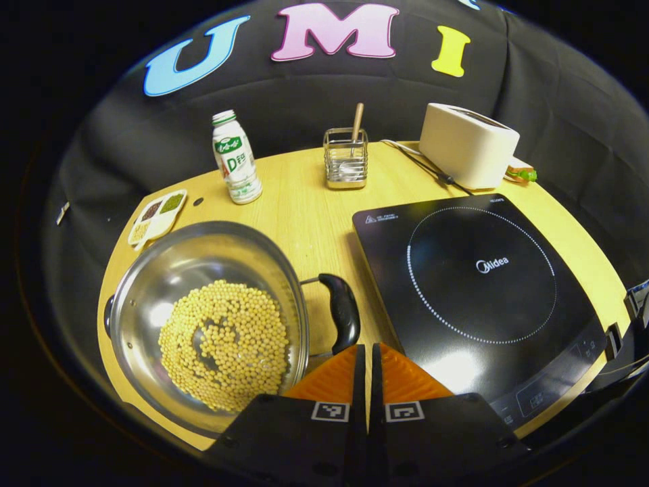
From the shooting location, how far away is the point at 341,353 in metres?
0.120

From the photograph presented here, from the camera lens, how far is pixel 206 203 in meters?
0.419

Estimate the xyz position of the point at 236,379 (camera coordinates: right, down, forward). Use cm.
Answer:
(-10.3, 15.9, 17.4)

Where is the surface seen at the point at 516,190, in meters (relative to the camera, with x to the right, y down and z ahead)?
(0.438, -0.149, 0.343)

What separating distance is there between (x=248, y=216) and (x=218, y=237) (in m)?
0.130

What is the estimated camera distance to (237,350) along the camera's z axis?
7.84 inches

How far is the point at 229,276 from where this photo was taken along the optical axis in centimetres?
26.0

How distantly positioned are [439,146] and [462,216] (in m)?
0.250

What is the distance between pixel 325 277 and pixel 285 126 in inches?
22.72

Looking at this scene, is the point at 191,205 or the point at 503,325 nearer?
the point at 503,325

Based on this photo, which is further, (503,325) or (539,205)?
(539,205)

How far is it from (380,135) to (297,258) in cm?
56.7

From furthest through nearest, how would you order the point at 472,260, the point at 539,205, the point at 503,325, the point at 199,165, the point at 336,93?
the point at 199,165
the point at 336,93
the point at 539,205
the point at 472,260
the point at 503,325

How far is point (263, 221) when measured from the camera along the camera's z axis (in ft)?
1.156

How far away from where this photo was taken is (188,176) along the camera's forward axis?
1.827ft

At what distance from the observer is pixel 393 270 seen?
0.656 ft

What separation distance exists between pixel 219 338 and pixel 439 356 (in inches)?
9.07

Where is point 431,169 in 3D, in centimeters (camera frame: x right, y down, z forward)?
(22.3, -18.5, 39.8)

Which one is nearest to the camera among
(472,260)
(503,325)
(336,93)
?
(503,325)

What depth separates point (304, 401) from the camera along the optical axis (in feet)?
0.219

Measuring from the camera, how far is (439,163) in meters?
0.394

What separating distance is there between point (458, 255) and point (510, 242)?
0.293 ft

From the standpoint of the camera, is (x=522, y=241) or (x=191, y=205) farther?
(x=191, y=205)
